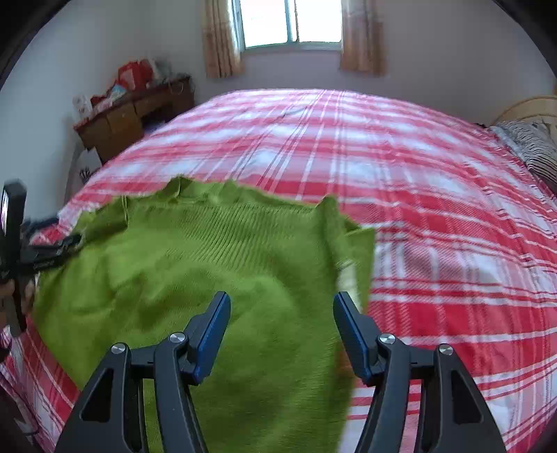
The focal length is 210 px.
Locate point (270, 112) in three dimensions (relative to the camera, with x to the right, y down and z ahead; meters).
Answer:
(-0.030, -0.395, 0.578)

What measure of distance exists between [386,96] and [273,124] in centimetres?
162.7

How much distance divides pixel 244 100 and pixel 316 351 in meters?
0.962

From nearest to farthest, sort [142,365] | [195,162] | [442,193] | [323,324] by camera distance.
[142,365] < [323,324] < [442,193] < [195,162]

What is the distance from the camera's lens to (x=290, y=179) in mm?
291

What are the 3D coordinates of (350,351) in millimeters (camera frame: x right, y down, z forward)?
(32, 51, 84)

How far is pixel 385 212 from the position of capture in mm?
230

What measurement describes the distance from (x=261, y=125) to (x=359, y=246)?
43.9cm

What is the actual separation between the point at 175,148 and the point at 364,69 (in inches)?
64.90

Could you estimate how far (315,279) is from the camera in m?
0.165

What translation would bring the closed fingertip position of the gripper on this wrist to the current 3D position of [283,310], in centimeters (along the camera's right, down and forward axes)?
(0.1, 1.6, 2.3)

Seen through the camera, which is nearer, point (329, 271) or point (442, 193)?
point (329, 271)

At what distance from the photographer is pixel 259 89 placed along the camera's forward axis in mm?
1673

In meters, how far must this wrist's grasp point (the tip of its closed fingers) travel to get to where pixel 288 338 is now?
0.032

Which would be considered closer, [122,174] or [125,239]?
[125,239]

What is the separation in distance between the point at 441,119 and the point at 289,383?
1.068 metres

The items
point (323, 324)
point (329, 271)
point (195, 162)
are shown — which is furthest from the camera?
point (195, 162)

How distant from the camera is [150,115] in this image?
1487 millimetres

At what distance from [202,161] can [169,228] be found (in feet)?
0.636

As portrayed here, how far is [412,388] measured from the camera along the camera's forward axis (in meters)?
0.108

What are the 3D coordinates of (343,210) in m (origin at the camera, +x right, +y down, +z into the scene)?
(0.072, -0.034, 0.239)

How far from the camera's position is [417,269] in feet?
0.583

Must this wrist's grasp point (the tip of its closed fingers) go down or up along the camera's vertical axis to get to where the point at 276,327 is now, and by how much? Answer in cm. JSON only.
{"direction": "down", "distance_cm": 2.5}

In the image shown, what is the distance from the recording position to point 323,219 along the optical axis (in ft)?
0.671

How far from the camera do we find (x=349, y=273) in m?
0.163

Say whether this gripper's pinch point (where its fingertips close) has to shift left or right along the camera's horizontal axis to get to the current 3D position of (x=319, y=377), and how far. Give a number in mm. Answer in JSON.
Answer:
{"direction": "right", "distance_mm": 23}

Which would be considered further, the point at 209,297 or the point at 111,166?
the point at 111,166
